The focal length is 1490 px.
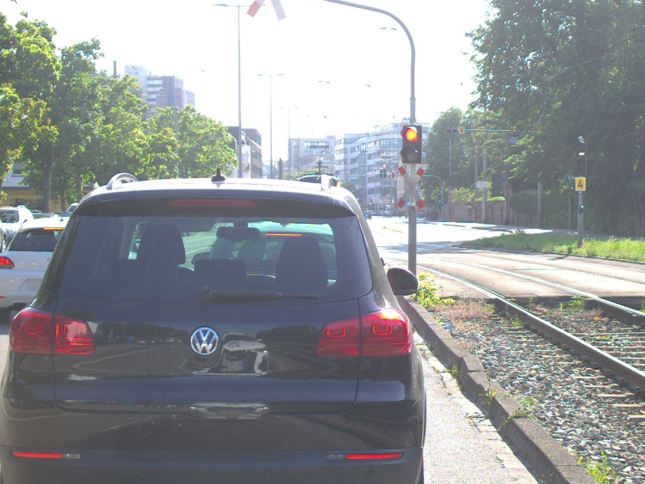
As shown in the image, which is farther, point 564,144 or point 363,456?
point 564,144

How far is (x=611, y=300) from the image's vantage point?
2270 centimetres

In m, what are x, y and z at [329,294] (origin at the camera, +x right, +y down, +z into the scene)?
(0.03, 0.21, 5.94)

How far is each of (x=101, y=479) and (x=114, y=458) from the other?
116mm

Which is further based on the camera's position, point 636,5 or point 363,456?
point 636,5

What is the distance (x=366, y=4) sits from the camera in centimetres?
2895

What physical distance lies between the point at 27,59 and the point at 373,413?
43.1 m

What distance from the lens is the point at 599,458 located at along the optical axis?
30.2 ft

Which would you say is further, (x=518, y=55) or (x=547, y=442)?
(x=518, y=55)

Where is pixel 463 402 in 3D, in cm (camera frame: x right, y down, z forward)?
(117, 131, 1233)

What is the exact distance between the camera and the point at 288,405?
578 centimetres

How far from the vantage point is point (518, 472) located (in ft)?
29.3

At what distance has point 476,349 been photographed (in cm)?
1517

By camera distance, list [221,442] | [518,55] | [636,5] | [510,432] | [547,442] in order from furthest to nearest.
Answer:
[518,55]
[636,5]
[510,432]
[547,442]
[221,442]

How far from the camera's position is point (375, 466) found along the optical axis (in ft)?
19.2

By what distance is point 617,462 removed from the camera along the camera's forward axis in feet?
29.4

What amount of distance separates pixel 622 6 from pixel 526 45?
6179 millimetres

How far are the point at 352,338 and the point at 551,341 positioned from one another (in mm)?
11784

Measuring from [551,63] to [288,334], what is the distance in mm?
69990

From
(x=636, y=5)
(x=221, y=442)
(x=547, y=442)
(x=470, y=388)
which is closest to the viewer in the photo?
(x=221, y=442)

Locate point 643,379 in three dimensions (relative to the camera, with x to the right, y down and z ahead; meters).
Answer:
(2.77, 1.18, 12.86)

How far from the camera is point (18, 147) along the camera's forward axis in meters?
59.7

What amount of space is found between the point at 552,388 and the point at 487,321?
7.52 meters
